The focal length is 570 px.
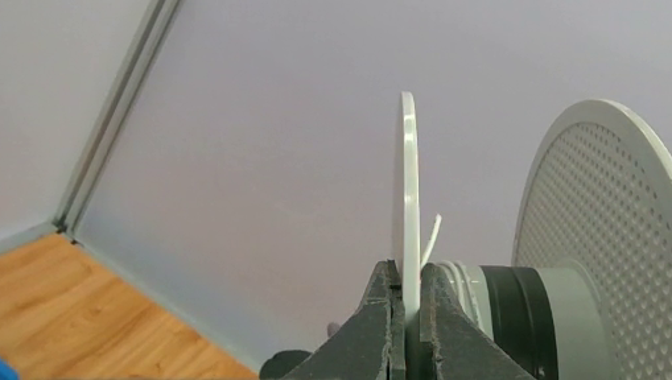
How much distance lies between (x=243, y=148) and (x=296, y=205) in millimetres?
119

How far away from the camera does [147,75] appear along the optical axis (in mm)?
931

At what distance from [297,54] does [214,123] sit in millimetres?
175

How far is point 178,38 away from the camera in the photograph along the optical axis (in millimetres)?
900

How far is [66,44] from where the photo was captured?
30.74 inches

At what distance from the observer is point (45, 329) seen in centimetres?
81.4

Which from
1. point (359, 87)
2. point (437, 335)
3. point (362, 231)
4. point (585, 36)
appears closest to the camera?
point (437, 335)

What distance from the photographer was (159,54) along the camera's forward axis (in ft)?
3.005

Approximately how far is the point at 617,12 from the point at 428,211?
14.80 inches

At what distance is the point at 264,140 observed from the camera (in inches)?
35.48

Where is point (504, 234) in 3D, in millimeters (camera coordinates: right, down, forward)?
(250, 65, 817)

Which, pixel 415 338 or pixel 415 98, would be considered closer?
pixel 415 338

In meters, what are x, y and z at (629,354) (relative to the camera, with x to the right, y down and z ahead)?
(0.076, 0.043, 0.138)

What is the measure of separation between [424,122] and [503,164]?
12.9 centimetres

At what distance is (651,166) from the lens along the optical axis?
13.4cm

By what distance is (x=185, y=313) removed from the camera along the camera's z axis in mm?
1024

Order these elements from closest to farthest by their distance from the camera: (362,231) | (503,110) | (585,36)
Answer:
(585,36) < (503,110) < (362,231)

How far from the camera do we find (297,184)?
904 millimetres

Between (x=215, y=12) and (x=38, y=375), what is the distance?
53.8cm

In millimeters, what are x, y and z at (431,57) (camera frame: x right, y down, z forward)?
(133, -184, 788)

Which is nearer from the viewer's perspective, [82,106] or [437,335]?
[437,335]

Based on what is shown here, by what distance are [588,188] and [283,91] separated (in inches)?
28.94

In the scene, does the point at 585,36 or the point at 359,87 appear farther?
the point at 359,87
